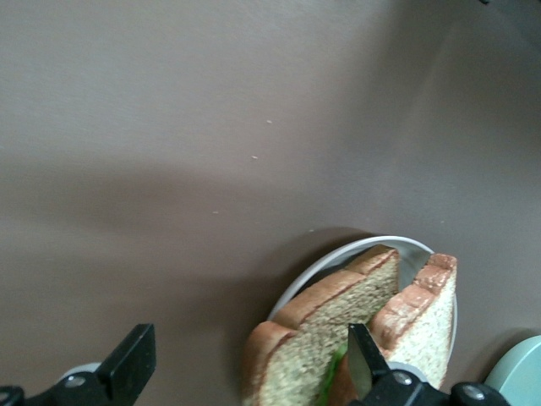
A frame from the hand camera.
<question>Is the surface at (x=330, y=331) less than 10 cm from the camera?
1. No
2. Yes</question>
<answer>1.</answer>
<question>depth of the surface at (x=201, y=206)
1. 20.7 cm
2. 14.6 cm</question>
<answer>1.</answer>
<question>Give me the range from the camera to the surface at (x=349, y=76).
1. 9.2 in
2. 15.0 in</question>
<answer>1.</answer>
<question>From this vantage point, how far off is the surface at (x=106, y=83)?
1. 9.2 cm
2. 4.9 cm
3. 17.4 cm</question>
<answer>3.</answer>
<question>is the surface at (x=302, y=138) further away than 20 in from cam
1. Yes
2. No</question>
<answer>2.</answer>
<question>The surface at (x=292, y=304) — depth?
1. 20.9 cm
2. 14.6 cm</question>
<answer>1.</answer>
